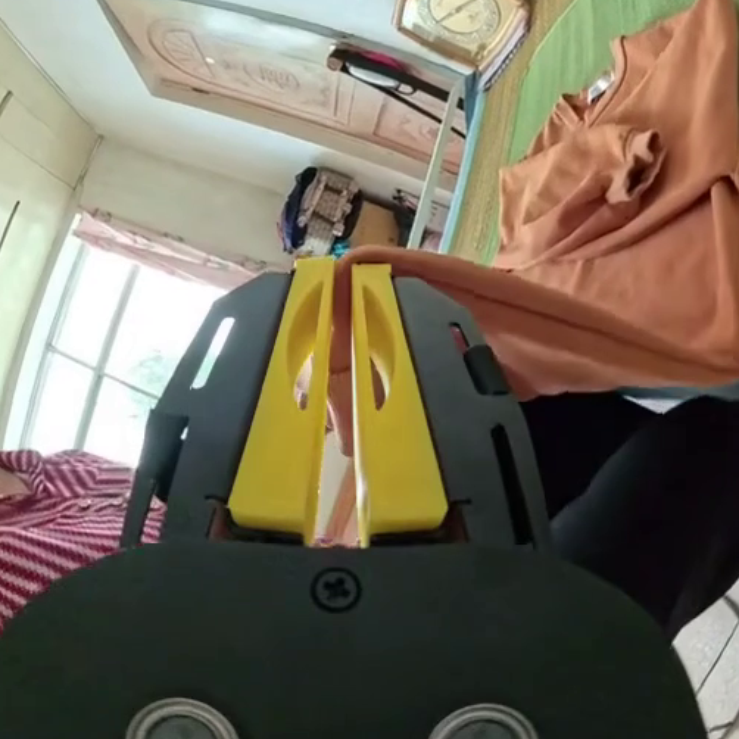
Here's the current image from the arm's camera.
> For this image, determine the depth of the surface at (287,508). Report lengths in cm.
6.6
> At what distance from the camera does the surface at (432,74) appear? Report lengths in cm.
118.5
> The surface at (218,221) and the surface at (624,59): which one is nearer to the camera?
surface at (624,59)
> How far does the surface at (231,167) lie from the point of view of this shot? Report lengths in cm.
265.0
